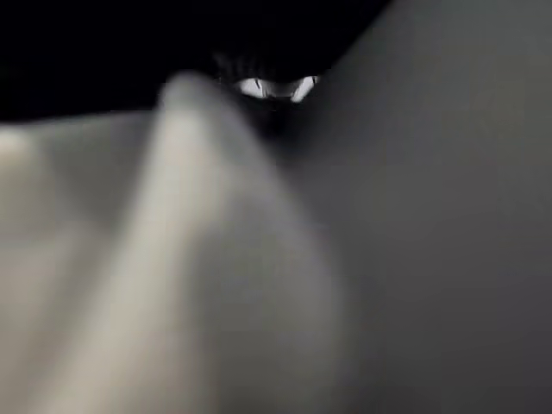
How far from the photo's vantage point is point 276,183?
0.062 m

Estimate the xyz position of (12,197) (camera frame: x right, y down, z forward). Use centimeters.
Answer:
(-5.8, -0.6, 6.4)

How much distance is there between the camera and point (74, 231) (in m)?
0.064

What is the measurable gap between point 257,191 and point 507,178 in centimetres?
4.2

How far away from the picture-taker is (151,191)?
0.198 ft

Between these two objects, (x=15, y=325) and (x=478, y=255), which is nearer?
(x=478, y=255)

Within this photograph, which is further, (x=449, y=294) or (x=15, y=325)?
(x=15, y=325)

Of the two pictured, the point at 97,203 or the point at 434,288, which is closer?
the point at 434,288

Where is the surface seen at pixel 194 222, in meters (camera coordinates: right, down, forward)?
(-0.016, 0.000, 0.061)

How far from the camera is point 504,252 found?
3.2cm

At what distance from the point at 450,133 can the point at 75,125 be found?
0.230ft

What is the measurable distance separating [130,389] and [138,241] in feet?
0.091

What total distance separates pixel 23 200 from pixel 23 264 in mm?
14

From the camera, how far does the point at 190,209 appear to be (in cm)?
6.1

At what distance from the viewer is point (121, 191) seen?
0.188 feet

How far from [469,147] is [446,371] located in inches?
1.11

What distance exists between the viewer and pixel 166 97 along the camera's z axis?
0.064m

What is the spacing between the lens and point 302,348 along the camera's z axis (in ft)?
0.164

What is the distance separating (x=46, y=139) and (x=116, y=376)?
5.0cm

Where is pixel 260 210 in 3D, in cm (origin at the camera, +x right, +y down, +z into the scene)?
(-0.2, -0.3, 6.0)

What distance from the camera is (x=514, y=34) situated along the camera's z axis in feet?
0.113
